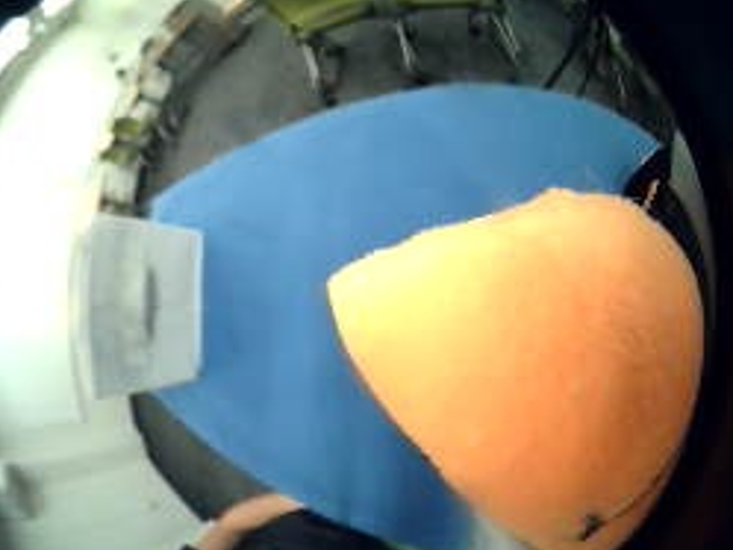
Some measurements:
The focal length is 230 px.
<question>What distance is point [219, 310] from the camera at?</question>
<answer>~256 millimetres</answer>
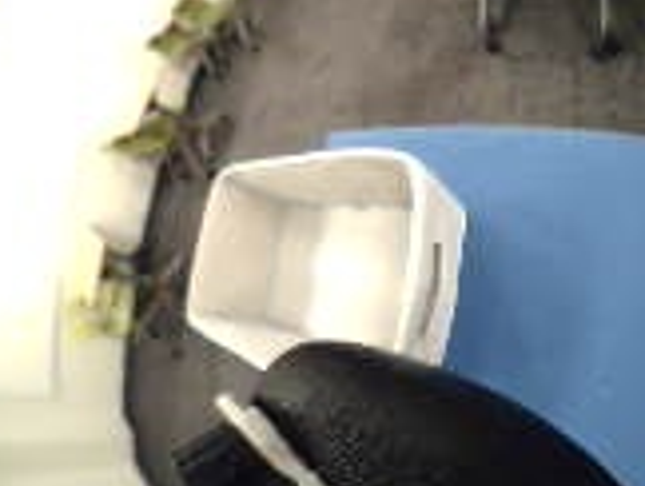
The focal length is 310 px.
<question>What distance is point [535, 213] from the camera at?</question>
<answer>~329 millimetres</answer>
